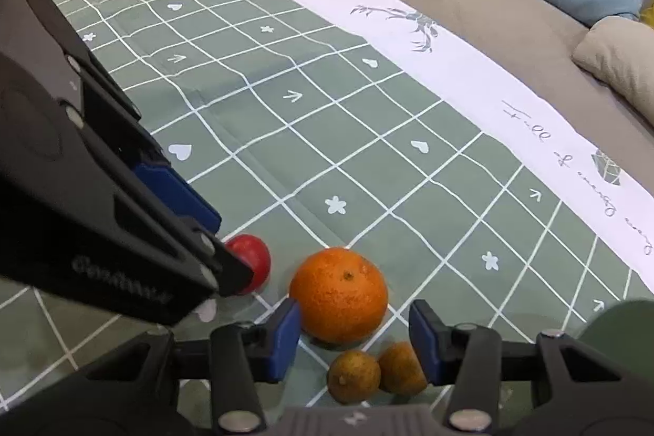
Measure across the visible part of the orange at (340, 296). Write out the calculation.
Actual size ≈ 4.5 cm
Endpoints: (322, 250), (358, 340)
Size in the image = sqrt((358 - 322)^2 + (340 - 250)^2) = 97 px
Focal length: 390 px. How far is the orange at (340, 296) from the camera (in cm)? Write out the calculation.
Depth = focal length * actual size / size in the image = 390 * 4.5 / 97 = 18.1 cm
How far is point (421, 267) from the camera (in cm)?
23.2
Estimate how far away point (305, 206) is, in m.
0.235
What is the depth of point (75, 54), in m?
0.106
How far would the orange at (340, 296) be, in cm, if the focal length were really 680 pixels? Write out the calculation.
Depth = focal length * actual size / size in the image = 680 * 4.5 / 97 = 31.5 cm
